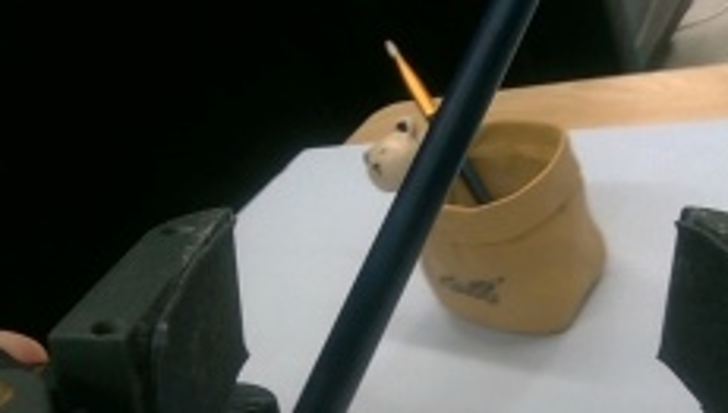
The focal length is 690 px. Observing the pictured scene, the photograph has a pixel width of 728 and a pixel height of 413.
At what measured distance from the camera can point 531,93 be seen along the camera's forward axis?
0.556m

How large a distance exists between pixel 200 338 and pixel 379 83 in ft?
4.752

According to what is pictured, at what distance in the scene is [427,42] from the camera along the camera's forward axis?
1.471m

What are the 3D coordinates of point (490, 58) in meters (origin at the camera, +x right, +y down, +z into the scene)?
(0.017, -0.020, 0.094)

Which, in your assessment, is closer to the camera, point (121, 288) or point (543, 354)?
point (121, 288)

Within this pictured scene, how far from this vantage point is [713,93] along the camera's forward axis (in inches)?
17.13

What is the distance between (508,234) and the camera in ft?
0.891

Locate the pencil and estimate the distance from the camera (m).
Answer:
(433, 193), 0.096 m

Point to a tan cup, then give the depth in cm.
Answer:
(518,234), 27.2 cm

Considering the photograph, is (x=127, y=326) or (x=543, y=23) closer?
(x=127, y=326)

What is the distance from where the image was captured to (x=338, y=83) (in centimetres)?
154.2

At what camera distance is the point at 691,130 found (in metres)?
0.376

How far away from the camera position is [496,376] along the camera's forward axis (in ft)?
0.971

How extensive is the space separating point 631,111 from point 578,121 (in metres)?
0.037

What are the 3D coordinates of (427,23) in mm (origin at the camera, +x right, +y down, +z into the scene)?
(133, -375, 1455)

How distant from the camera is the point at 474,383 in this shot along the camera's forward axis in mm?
298

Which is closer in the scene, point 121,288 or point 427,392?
point 121,288

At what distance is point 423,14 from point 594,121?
40.54 inches
